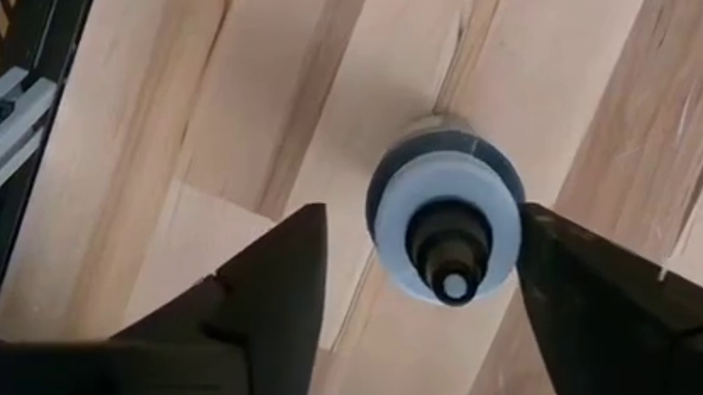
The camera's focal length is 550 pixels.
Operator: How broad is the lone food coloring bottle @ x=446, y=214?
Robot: roughly 3.6 centimeters
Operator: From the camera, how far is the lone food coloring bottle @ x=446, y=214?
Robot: roughly 9.7 centimeters
